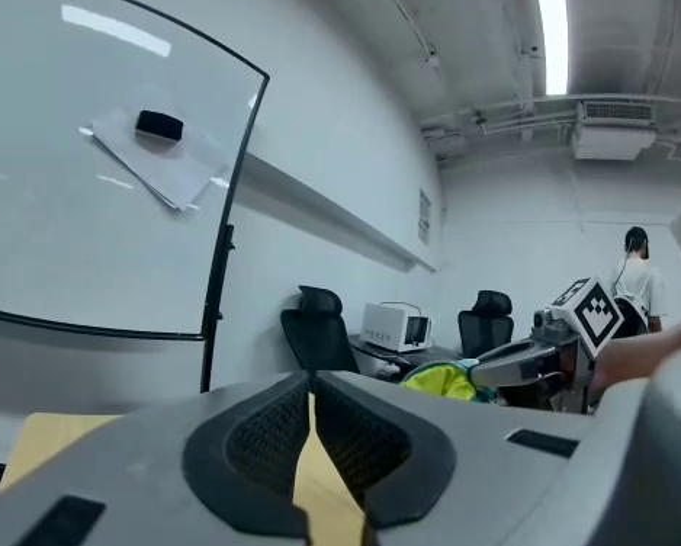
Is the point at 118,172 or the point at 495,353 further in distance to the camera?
the point at 118,172

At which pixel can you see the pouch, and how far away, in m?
(447, 381), 0.245 m

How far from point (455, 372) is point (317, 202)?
1.06 metres

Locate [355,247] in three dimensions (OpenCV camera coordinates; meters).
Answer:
(0.105, -0.180, 1.557)

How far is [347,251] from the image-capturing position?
1.49m

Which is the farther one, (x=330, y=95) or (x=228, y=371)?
(x=330, y=95)

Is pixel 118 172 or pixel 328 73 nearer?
pixel 118 172

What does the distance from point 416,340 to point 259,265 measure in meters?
1.00

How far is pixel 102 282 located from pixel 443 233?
3.28 metres

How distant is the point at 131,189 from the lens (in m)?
0.33

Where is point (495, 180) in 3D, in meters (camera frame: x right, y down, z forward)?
(2.088, -1.183, 2.532)

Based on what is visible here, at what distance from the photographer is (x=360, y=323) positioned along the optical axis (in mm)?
1688

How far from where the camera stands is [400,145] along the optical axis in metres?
1.81

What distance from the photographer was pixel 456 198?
2.85 metres

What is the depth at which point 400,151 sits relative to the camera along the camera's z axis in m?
1.81

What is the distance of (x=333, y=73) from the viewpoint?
1061mm

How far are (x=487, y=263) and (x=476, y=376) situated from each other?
9.257 ft

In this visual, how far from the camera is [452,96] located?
1.81 meters
